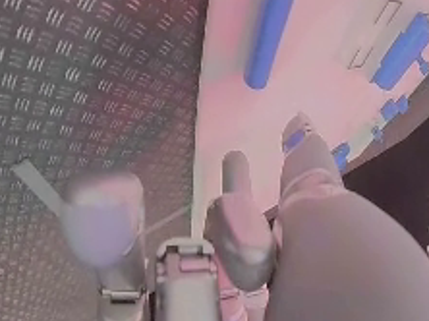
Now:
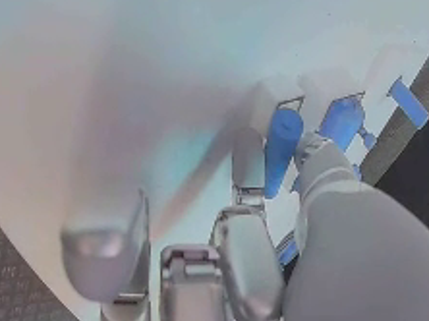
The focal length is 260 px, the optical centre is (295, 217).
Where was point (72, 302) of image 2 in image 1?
[201, 112]
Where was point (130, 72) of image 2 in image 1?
out of view
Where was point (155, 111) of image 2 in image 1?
out of view
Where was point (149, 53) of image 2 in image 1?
out of view
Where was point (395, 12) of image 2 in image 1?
out of view
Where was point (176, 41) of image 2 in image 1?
out of view
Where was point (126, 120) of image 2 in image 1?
out of view
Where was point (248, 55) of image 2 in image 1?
out of view
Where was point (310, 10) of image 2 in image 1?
out of view
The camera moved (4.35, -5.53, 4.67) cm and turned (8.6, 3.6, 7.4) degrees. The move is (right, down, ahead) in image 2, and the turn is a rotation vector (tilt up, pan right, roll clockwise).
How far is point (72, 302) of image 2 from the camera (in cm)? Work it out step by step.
Same point in image 1: (201, 112)
Lens distortion: too large to triangulate
Estimated depth ≈ 10.1 cm
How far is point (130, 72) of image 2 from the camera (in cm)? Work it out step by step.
Same point in image 1: out of view, so can't triangulate
Estimated depth ≈ 6.3 cm
